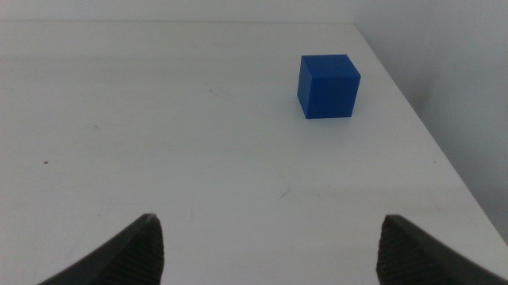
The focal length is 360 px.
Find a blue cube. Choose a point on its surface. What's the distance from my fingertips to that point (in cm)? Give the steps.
Where the fingertips would meet: at (270, 240), depth ~ 11.9 cm
Blue cube: at (329, 81), depth ~ 35.5 cm
Ahead = object depth - fingertip depth = 35.5 - 11.9 = 23.6 cm
Right of the fingertips ~ 7.2 cm
Down from the fingertips ~ -9.4 cm
Straight-line distance = sqrt(ahead**2 + right**2 + down**2) = sqrt(23.6**2 + 7.2**2 + (-9.4)**2) = 26.4 cm
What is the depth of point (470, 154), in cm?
50.8
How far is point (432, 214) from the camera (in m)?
0.29
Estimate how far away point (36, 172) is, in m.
0.31
